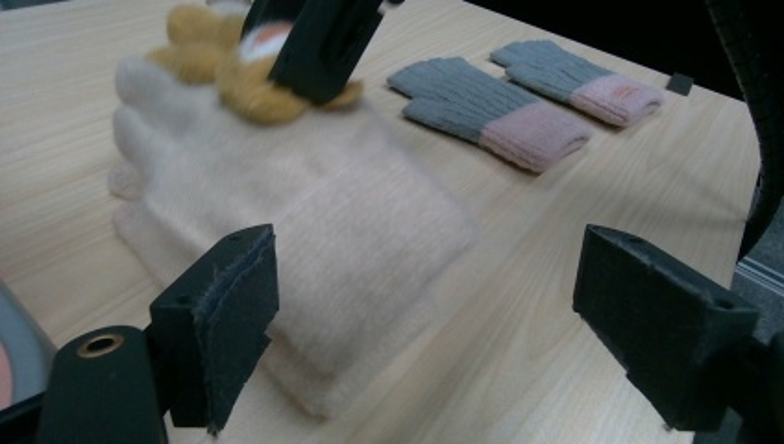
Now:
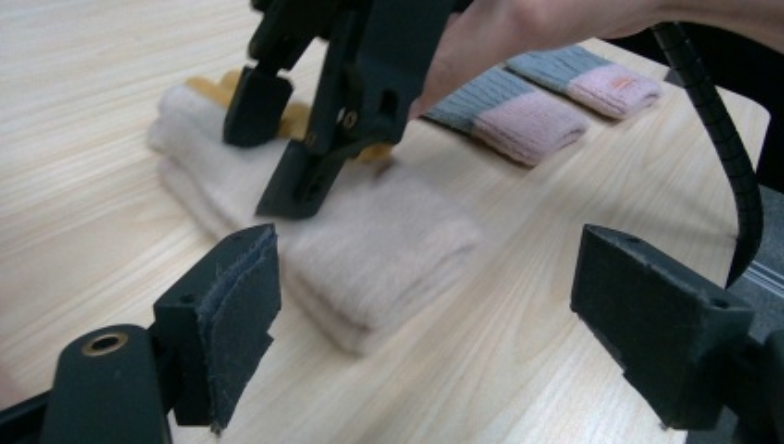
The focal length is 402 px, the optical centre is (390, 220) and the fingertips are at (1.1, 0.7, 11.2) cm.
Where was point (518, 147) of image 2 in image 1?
[524, 154]
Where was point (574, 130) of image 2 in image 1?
[578, 137]
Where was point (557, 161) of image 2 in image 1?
[563, 168]
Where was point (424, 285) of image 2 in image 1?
[429, 283]
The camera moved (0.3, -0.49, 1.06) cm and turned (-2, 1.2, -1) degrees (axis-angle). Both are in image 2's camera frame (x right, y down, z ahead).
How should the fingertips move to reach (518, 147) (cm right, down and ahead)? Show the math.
Match in image 1: (524, 154)
Lens distortion: small
Corrected for the turn = (524, 154) rotated by (2, -1.2, 1) degrees = (517, 142)
Disparity in y = 142 - 147 = -5 px, too small to triangulate
Depth by eye ≈ 25.3 cm
Right of the camera = (x - centre x) × depth / focal length = (518 - 390) × 25.3 / 402 = 8.1 cm
Down from the camera = (y - centre y) × depth / focal length = (147 - 220) × 25.3 / 402 = -4.6 cm
Offset = (right, down, depth) - fingertips = (8.1, -4.6, 25.3) - (1.1, 0.7, 11.2) = (7.0, -5.3, 14.1) cm
Would the fingertips close on that exact spot? no
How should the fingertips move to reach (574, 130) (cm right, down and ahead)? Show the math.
Match in image 1: (578, 137)
Lens distortion: small
Corrected for the turn = (578, 137) rotated by (2, -1.2, 1) degrees = (571, 126)
Disparity in y = 126 - 130 = -4 px, too small to triangulate
Depth by eye ≈ 27.2 cm
Right of the camera = (x - centre x) × depth / focal length = (574 - 390) × 27.2 / 402 = 12.4 cm
Down from the camera = (y - centre y) × depth / focal length = (130 - 220) × 27.2 / 402 = -6.1 cm
Offset = (right, down, depth) - fingertips = (12.4, -6.1, 27.2) - (1.1, 0.7, 11.2) = (11.3, -6.8, 16.0) cm
Would the fingertips close on that exact spot? no
